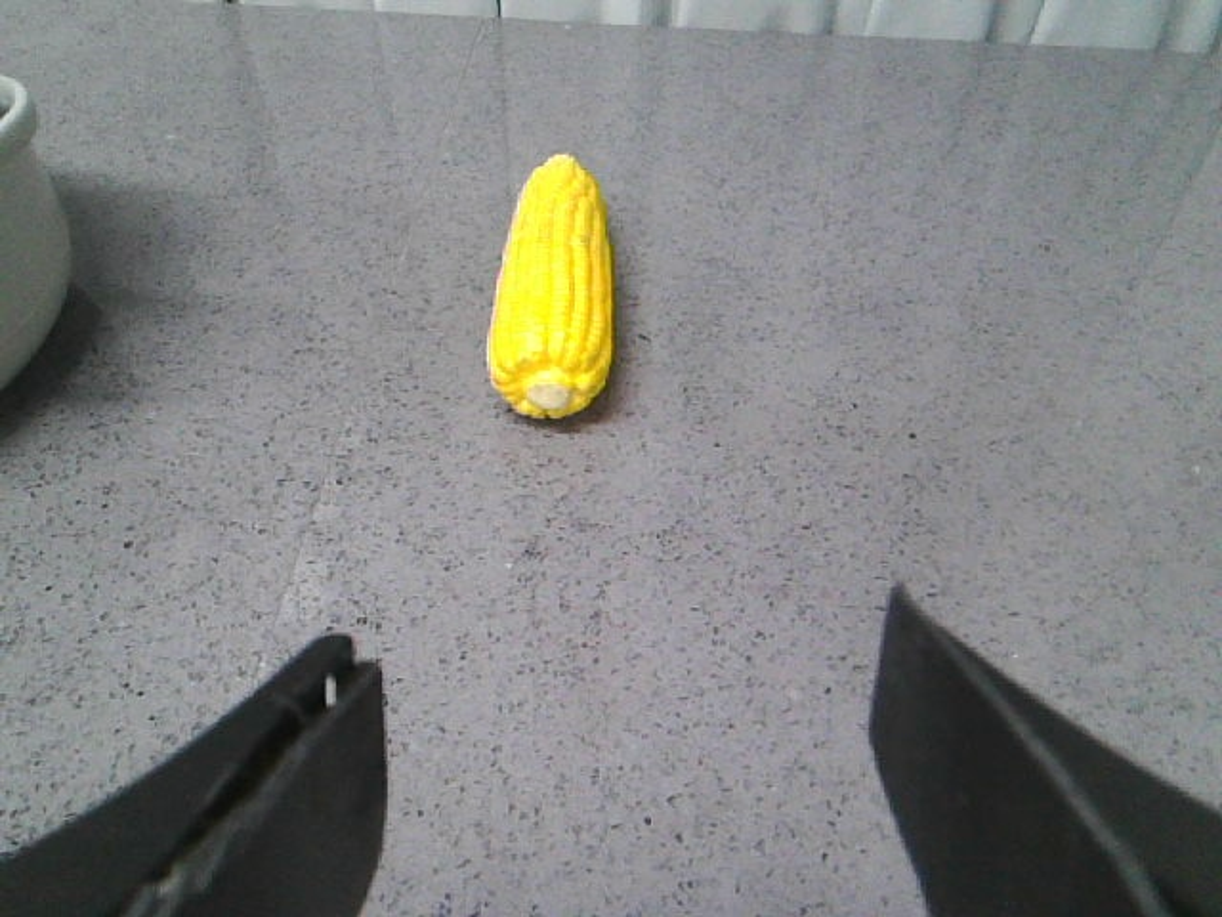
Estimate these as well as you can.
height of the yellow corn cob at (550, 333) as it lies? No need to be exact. around 46 mm
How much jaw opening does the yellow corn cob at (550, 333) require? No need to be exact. around 49 mm
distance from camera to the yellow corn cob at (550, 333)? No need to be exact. around 372 mm
